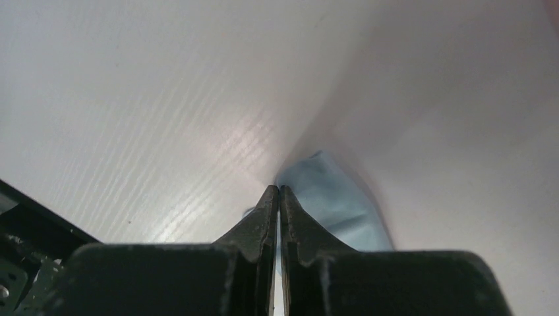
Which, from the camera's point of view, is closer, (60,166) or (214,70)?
(214,70)

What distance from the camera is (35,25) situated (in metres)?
0.13

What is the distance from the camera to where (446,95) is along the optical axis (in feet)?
0.40

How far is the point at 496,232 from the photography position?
0.476 feet

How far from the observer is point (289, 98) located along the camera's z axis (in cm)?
13.1

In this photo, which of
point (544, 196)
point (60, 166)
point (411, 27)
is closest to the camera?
point (411, 27)

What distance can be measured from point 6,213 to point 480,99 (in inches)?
11.79

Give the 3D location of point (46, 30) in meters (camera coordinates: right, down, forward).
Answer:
(-0.112, -0.061, 0.134)

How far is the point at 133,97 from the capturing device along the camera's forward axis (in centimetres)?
14.2

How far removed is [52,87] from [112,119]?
0.111 feet

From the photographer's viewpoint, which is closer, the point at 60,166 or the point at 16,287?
the point at 60,166

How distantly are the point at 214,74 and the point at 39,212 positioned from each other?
0.17 metres

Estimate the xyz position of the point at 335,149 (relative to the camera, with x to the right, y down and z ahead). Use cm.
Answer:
(2.6, -0.4, 13.8)

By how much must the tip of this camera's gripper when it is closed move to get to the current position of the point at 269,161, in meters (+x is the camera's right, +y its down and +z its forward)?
(-0.004, -0.015, -0.003)

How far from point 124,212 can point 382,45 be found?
172 millimetres

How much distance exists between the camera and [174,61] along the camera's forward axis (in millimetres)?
132

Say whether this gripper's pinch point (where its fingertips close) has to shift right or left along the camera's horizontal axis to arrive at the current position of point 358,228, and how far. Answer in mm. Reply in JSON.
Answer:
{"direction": "right", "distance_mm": 43}

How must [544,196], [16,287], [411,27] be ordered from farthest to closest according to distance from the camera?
[16,287] → [544,196] → [411,27]

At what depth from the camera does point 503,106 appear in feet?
0.39

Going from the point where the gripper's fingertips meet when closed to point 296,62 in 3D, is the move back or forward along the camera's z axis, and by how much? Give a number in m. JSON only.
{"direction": "back", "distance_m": 0.025}

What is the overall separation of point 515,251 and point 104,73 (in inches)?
9.07

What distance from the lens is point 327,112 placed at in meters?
0.13

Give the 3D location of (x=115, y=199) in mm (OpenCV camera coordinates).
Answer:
(-102, 25, 172)

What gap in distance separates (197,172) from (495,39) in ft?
0.49

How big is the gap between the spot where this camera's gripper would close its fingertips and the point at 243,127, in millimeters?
38

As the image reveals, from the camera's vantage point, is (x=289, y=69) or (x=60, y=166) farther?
(x=60, y=166)

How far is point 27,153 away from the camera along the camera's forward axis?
16.6 cm
